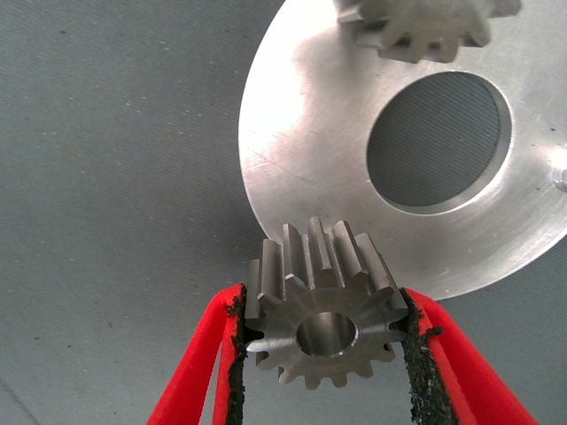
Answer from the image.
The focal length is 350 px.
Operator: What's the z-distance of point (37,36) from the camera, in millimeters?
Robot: ~102mm
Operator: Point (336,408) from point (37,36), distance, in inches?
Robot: ~8.2in
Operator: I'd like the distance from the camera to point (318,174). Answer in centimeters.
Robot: ~12.0cm
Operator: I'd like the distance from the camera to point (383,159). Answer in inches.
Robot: ~4.8in
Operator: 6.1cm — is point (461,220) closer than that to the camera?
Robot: no
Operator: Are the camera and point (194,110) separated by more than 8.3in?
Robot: no
